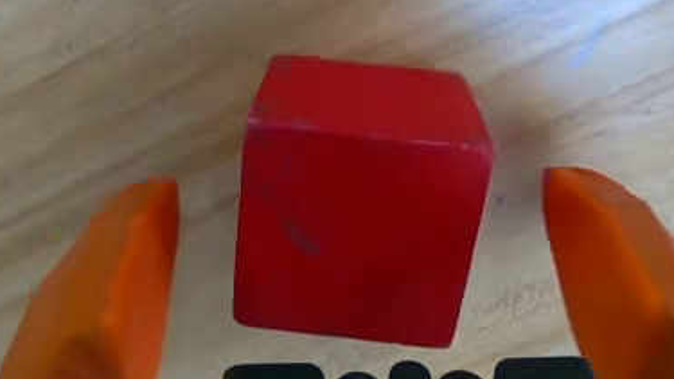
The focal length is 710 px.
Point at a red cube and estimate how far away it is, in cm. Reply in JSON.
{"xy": [360, 198], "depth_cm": 11.5}
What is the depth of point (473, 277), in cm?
16.7
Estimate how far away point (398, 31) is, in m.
0.14
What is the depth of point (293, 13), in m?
0.14
